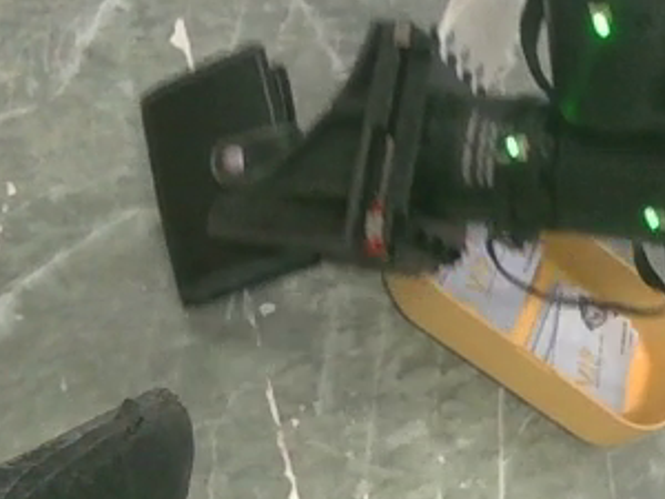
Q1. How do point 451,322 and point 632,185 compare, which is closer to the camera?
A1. point 632,185

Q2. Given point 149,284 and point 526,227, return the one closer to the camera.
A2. point 526,227

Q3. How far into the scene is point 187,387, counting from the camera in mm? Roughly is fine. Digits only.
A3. 460

